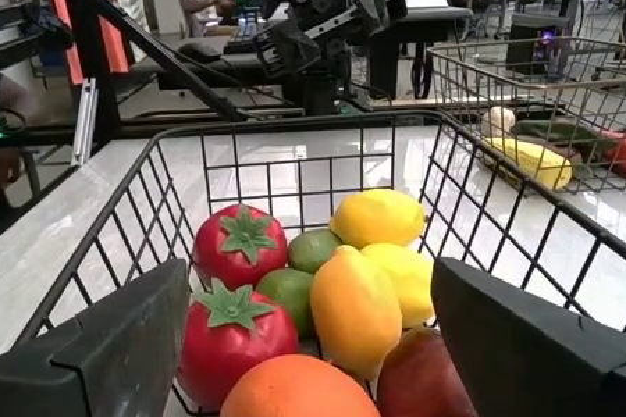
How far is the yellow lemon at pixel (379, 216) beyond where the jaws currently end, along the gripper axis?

221 mm

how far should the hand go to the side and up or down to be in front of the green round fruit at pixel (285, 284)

1 mm left, 101 mm down

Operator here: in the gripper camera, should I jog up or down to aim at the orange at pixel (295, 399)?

down

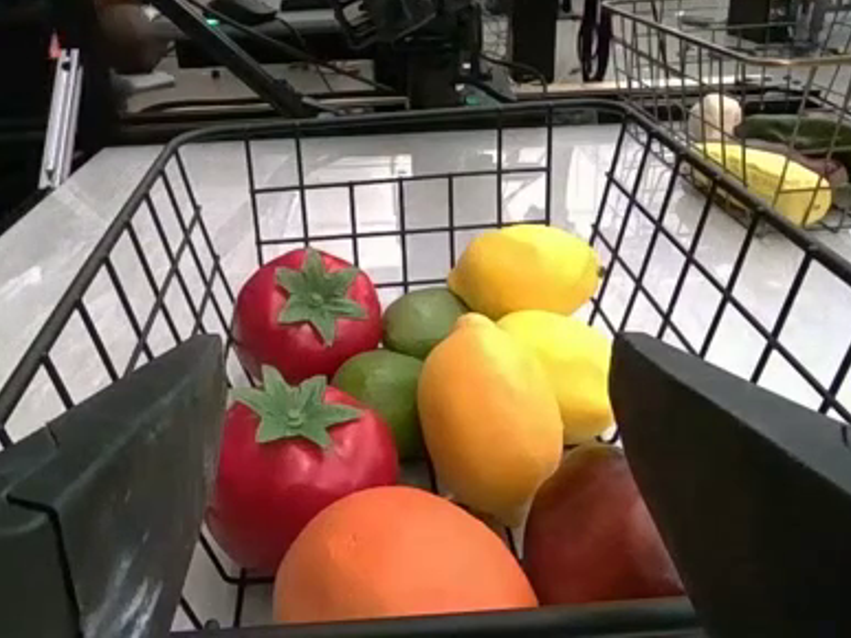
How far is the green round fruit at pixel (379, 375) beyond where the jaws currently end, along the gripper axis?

166 mm

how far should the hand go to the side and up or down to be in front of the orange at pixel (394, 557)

0 mm left, 84 mm down

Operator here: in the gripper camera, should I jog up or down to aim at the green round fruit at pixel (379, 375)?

down

